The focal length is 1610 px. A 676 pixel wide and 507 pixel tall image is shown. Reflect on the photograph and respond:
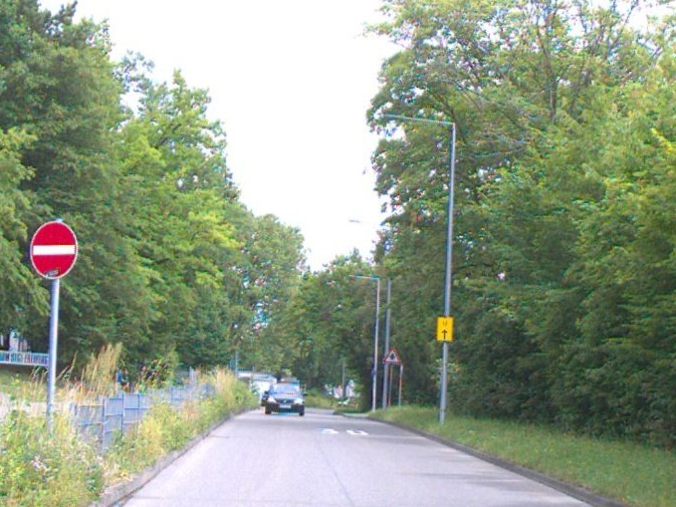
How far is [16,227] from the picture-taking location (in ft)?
189

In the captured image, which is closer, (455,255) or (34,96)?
(455,255)

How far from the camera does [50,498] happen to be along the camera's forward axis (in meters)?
14.8

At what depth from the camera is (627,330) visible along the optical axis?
30.8 metres

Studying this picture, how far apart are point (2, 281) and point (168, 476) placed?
40.7 m

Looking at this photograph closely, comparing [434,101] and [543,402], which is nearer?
[543,402]

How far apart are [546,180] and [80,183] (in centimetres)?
3496

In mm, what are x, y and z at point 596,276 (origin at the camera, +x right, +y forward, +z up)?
(5460, 33952, -464)

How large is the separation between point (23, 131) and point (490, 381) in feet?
100.0

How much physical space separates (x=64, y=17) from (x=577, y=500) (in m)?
55.4

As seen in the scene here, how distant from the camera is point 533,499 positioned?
20.0 meters

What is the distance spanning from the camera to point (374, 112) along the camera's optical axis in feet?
167

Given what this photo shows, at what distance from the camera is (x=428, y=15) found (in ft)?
150

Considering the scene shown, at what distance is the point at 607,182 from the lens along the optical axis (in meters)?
30.6

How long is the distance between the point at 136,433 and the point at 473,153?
29.5 m

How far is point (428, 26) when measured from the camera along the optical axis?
4770 cm

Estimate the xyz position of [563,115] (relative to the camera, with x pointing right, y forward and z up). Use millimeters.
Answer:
(6312, 45445, 3693)

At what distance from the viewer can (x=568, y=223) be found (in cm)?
3594

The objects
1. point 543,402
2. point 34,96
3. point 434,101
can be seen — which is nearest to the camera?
point 543,402

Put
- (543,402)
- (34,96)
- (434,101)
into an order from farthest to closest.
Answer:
(34,96)
(434,101)
(543,402)

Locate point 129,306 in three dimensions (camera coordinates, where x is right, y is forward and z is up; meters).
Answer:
(-9.41, 72.66, -2.29)

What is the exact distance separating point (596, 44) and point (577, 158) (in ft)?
25.0
